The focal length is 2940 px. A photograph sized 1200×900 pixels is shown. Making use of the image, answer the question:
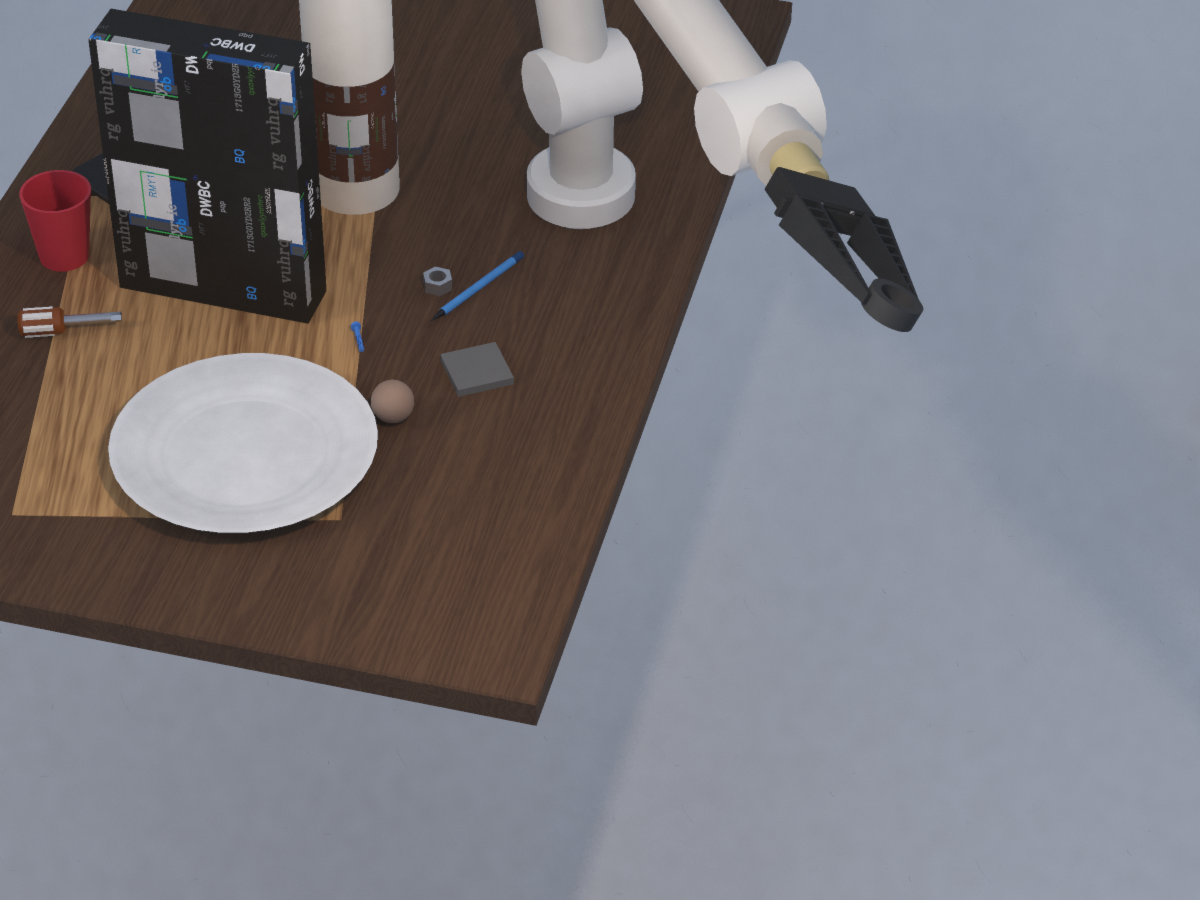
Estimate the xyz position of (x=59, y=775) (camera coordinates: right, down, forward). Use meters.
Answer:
(-0.625, 0.376, 3.394)

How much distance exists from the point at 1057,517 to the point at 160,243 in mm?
1409

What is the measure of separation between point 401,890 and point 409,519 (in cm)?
80.1

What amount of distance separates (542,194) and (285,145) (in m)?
0.333

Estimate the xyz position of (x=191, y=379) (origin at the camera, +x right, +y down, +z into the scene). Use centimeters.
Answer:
(-37.8, -6.5, 271.4)

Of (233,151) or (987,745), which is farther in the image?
(987,745)

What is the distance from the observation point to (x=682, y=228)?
291.4 centimetres

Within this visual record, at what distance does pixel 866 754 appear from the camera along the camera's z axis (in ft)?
11.261

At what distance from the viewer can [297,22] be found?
317.3 cm

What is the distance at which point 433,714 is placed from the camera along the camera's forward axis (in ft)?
11.388

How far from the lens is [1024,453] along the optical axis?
3.822m

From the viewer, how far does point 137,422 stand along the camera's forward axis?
2.669 meters

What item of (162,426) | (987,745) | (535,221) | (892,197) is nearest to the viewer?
(162,426)

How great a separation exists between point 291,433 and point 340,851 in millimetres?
793

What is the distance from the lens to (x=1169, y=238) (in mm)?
4160

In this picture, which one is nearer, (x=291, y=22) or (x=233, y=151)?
(x=233, y=151)

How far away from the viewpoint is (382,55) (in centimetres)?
281.5
